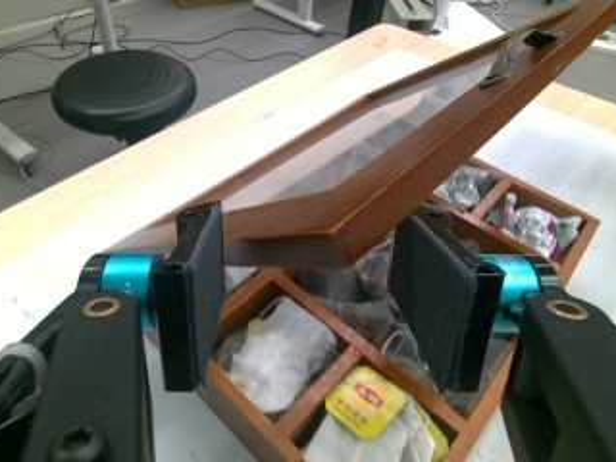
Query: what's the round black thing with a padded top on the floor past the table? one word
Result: stool
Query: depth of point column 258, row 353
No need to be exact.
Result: Roughly 21 cm.
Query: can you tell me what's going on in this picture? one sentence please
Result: a two-fingered gripper is at a wooden box with its clear-topped lid partly open, showing compartments of small wrapped packets on a table.
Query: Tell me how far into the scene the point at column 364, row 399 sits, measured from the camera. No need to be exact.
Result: The camera is 20 cm from the point at column 364, row 399.
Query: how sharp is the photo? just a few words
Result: a bit soft and grainy
